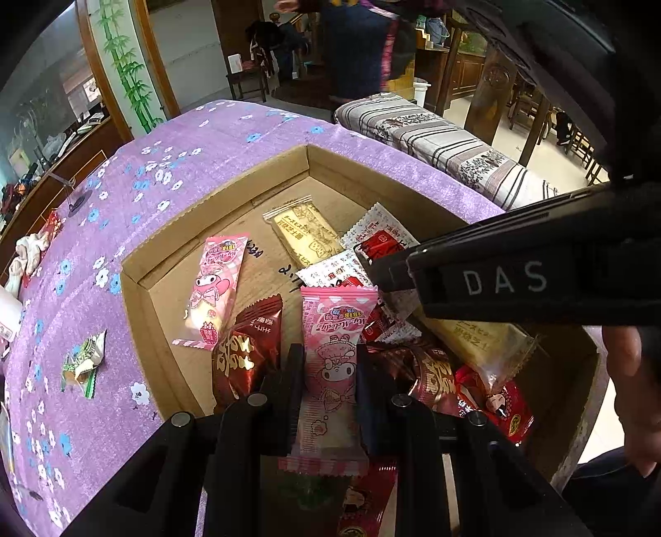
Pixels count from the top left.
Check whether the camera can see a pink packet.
yep
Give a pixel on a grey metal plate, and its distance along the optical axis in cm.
I don't see a grey metal plate.
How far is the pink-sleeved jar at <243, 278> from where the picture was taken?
I don't see any pink-sleeved jar in this image.
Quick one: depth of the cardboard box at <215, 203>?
19.3 centimetres
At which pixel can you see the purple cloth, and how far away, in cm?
<231, 136>, 32.8 centimetres
